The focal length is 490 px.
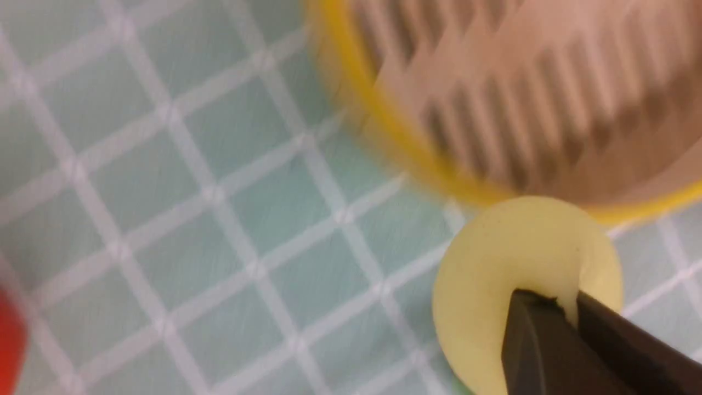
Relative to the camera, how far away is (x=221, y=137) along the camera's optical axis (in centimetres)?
23.3

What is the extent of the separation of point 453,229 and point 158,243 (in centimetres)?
14.2

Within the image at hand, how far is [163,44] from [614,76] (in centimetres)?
20.6

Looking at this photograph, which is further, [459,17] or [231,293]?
[231,293]

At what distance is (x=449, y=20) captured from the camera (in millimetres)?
216

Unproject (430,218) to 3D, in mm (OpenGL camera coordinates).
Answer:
(38, -7, -245)

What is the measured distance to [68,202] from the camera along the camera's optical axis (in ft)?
0.749

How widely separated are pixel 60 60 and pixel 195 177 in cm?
7.8

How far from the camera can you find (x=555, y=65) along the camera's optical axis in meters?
0.223

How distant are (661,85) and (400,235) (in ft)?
0.459

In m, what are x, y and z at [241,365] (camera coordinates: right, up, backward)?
(-0.054, -0.078, -0.241)

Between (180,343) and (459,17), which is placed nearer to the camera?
(459,17)

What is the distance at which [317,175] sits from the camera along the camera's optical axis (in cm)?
23.8

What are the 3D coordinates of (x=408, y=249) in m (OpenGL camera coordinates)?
(0.027, -0.023, -0.245)

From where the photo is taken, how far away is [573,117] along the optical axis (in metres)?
0.231

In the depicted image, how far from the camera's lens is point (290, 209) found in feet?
0.782

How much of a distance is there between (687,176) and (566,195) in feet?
0.161

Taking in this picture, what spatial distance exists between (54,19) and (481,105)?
195 mm

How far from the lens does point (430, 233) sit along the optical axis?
24.5 centimetres

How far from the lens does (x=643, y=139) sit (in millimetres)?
234
